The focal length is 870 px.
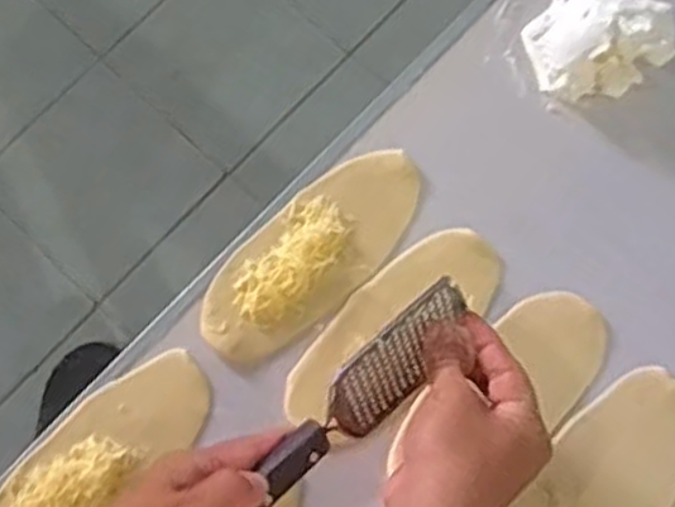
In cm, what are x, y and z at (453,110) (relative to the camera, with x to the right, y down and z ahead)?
(8.3, -10.5, 65.2)

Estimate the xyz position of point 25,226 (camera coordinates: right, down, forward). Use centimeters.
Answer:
(-51.4, -4.3, 137.8)

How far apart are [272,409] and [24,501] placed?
0.557 feet

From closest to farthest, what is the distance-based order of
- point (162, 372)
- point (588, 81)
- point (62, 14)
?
point (162, 372), point (588, 81), point (62, 14)

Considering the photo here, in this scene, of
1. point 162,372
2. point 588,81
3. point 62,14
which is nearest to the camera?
point 162,372

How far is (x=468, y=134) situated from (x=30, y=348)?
0.93 metres

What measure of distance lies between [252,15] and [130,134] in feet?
1.03

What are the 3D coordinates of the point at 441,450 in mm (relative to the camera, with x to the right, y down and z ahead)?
(53, 104, 483)

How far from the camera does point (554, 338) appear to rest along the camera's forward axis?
619 millimetres

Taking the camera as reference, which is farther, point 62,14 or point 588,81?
point 62,14

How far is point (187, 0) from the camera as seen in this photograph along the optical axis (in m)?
1.51

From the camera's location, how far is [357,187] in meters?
0.62

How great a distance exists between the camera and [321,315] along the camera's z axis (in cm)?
59.9

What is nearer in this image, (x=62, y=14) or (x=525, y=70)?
(x=525, y=70)

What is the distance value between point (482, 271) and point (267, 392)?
16.7 centimetres

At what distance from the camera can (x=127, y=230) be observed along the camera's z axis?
1.41m

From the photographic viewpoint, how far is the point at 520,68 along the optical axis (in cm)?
66.5

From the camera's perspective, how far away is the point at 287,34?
60.85 inches

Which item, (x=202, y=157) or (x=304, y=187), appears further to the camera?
(x=202, y=157)

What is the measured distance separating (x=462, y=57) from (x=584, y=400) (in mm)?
254

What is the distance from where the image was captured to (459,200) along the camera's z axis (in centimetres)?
64.7

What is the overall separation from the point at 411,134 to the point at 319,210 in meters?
0.09

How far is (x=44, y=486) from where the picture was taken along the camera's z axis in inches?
21.38
